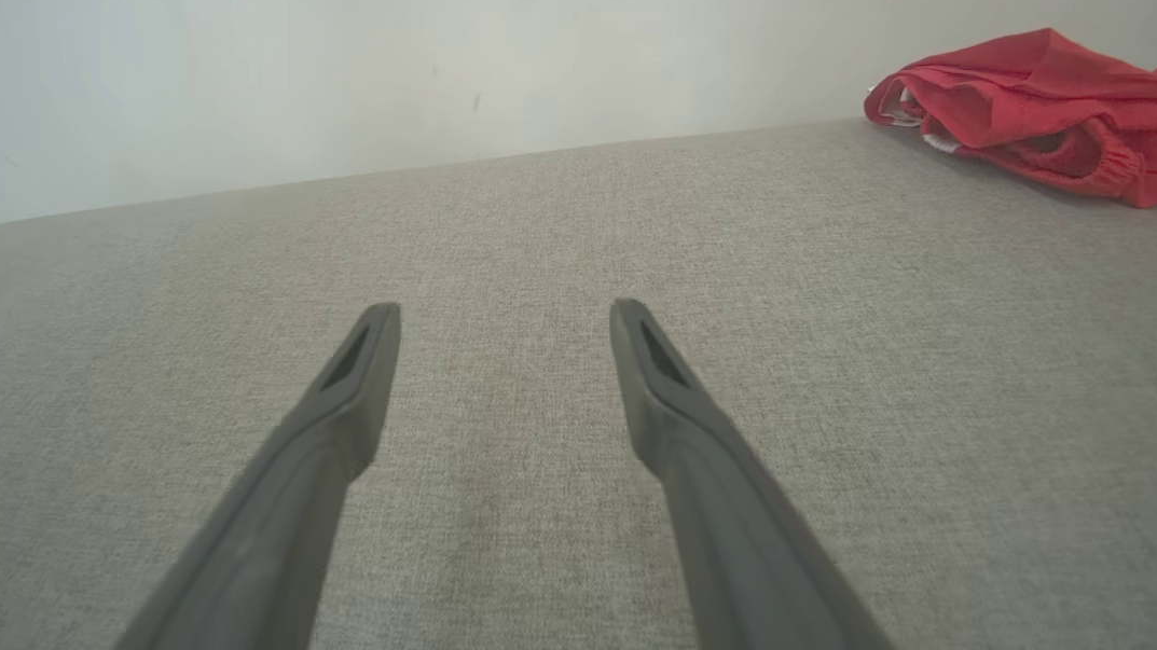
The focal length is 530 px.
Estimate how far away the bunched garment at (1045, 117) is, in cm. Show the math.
True size ≈ 6.3 cm
Endpoints: (1032, 179), (1064, 37)
Size in pixels = √((1064 − 1032)² + (179 − 37)²) = 146 px
Depth = focal length × true size ÷ size in pixels = 530 × 6.3 ÷ 146 = 22.9 cm
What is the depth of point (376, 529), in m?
0.158
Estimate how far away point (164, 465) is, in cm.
18.9
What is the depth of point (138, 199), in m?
0.619
